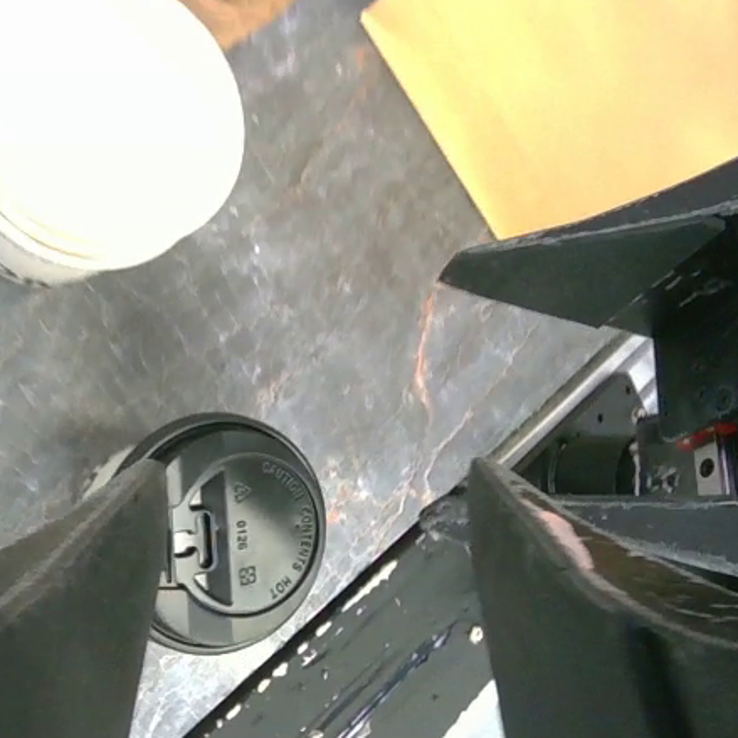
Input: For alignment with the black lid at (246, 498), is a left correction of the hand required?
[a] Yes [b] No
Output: [a]
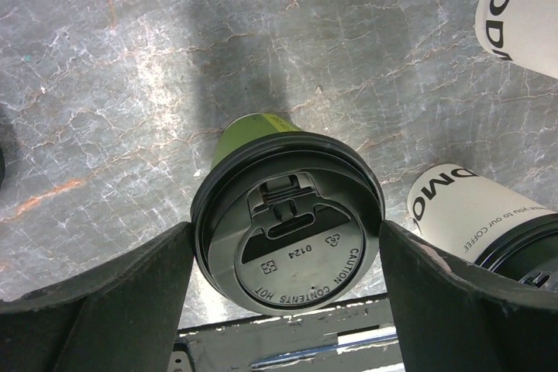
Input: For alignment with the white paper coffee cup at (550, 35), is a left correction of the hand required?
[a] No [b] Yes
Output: [a]
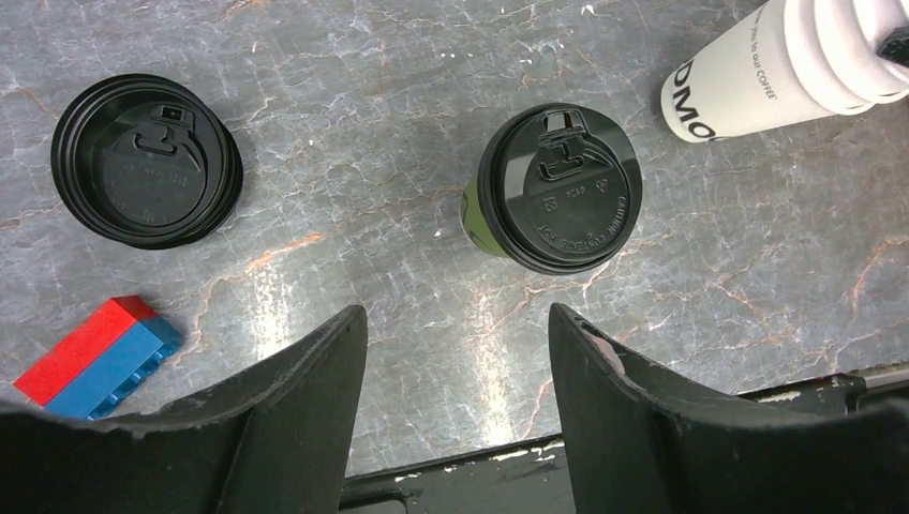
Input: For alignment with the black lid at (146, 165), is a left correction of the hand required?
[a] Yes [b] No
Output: [a]
